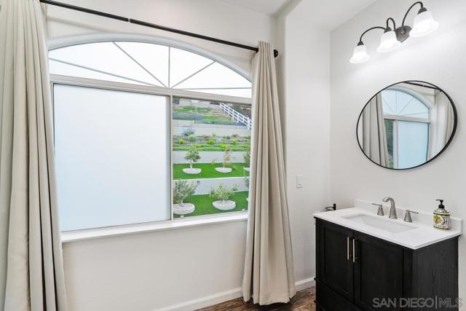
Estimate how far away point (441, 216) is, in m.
1.367
